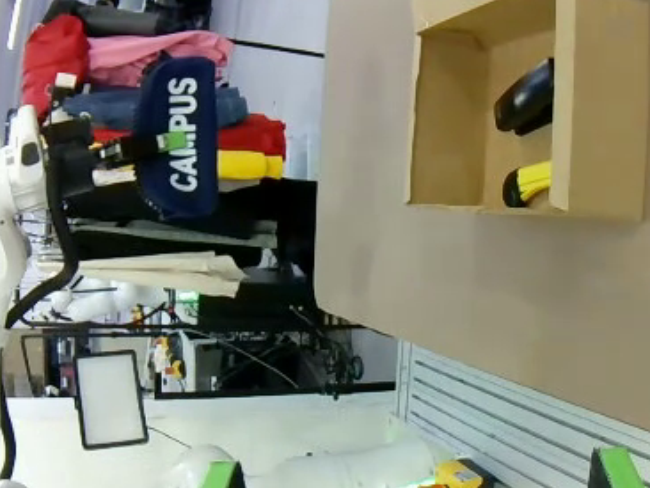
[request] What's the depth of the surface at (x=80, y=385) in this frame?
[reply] 112.2 cm.
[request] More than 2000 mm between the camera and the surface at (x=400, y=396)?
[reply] No.
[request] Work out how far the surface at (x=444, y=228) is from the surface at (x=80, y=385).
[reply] 76.2 cm.
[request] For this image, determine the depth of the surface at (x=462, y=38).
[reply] 64.1 cm.
